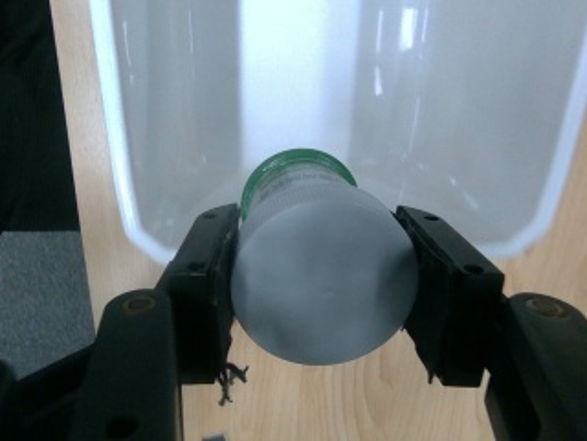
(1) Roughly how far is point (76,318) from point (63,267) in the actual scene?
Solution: 15.4 centimeters.
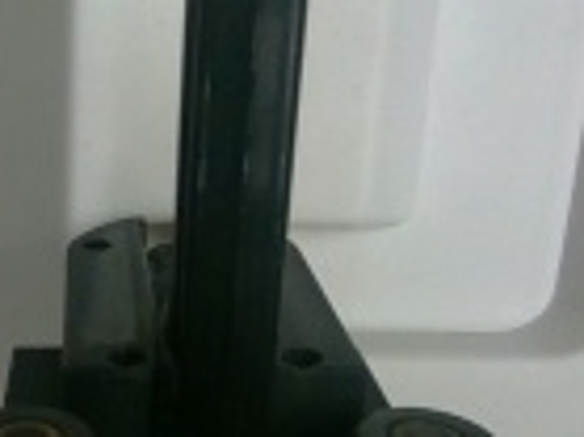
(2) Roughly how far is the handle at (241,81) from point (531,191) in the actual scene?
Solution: 12.4 centimeters.
